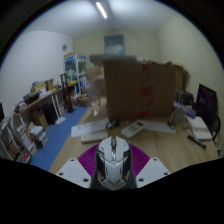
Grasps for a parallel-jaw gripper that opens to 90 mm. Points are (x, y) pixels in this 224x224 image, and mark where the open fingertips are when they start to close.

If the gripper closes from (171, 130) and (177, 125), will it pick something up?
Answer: No

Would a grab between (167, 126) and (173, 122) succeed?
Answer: Yes

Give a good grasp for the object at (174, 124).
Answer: [[166, 126], [175, 123]]

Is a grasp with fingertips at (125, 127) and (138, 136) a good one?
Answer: Yes

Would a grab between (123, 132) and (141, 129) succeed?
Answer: No

